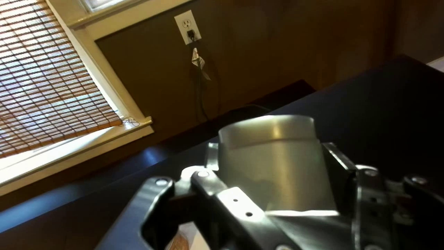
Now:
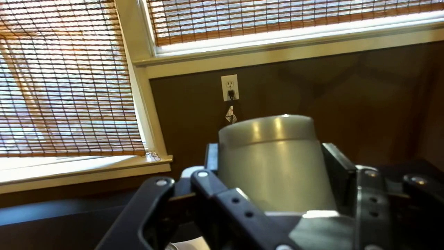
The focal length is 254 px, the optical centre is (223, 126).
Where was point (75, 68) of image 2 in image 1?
[5, 50]
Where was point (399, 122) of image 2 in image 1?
[372, 19]
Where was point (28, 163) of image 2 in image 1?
[4, 164]
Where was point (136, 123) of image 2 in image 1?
[100, 93]
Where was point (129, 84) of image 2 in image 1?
[75, 53]
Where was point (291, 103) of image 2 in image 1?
[257, 27]
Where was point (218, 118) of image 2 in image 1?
[186, 66]
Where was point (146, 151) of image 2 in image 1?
[122, 119]
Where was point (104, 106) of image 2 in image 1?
[58, 85]
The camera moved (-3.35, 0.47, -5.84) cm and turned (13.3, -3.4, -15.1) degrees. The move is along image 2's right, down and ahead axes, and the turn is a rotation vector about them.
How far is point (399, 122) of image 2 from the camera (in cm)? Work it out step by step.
Match in image 1: (372, 19)
Lens distortion: small
Corrected for the turn = (372, 19) rotated by (-13.3, 3.4, 15.1) degrees = (400, 123)
Parallax in x = 400 - 399 = 1 px, too small to triangulate
Depth ≈ 122.3 cm
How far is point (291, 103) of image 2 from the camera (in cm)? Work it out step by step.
Match in image 1: (257, 27)
Lens distortion: small
Corrected for the turn = (257, 27) rotated by (-13.3, 3.4, 15.1) degrees = (286, 102)
Parallax in x = 286 - 291 = -5 px, too small to triangulate
Depth ≈ 117.9 cm
